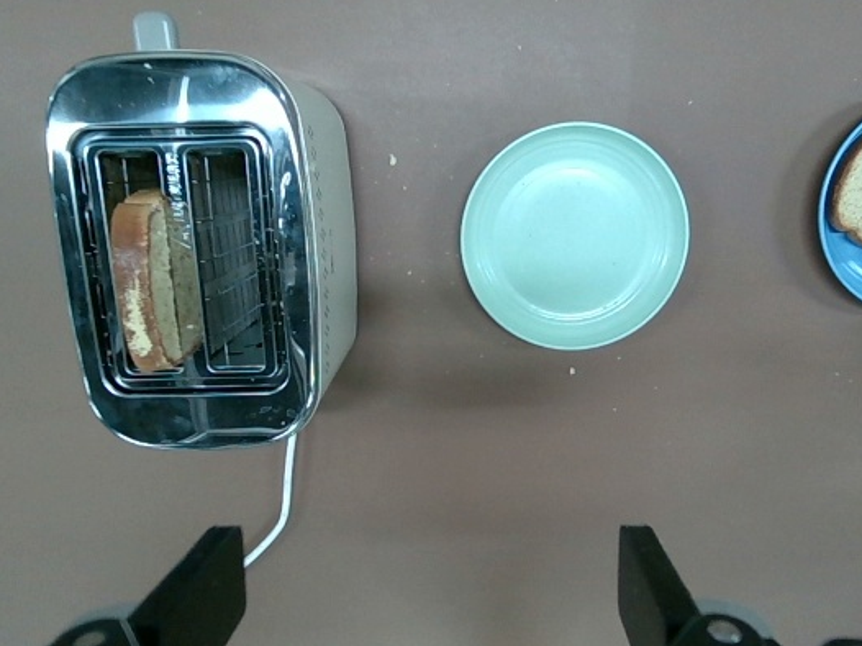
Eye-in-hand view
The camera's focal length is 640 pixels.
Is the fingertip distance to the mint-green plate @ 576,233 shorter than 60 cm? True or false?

true

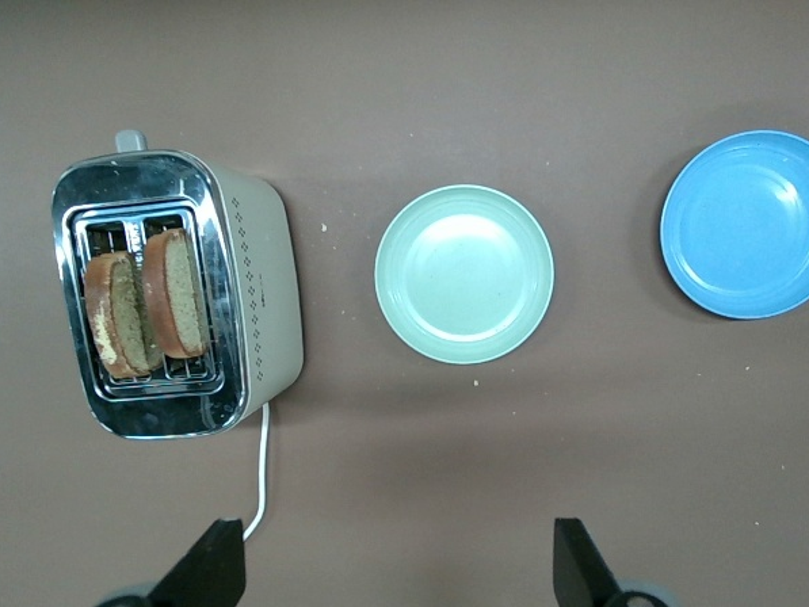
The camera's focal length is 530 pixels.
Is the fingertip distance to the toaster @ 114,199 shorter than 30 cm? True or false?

false

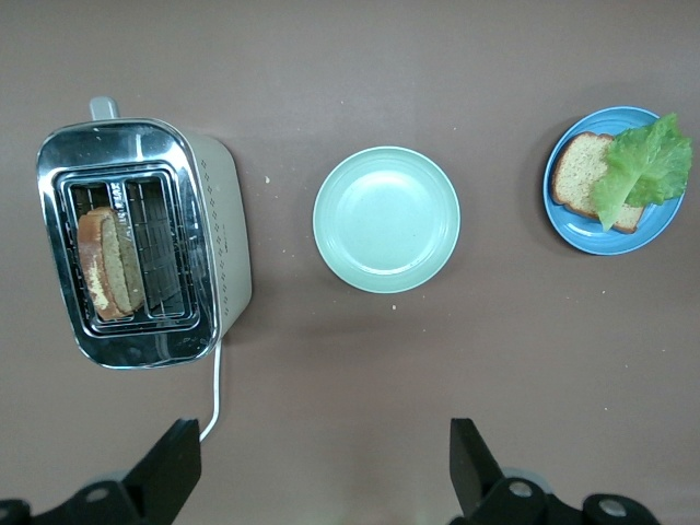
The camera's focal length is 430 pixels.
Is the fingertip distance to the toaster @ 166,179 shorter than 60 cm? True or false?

true

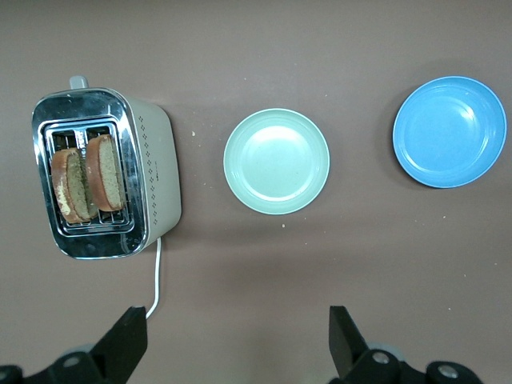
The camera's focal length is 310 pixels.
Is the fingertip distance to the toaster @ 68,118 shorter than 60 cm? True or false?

true

